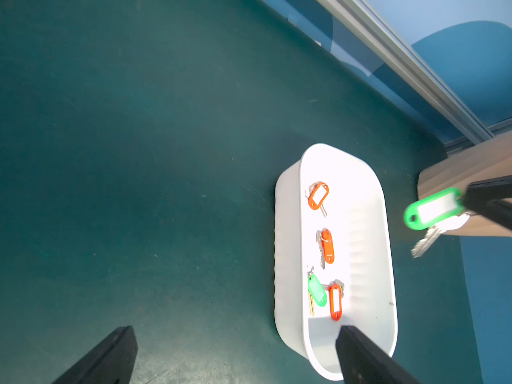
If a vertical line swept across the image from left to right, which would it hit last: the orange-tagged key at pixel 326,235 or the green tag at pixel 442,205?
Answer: The green tag.
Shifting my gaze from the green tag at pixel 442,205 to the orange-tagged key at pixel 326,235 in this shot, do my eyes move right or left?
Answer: Left.
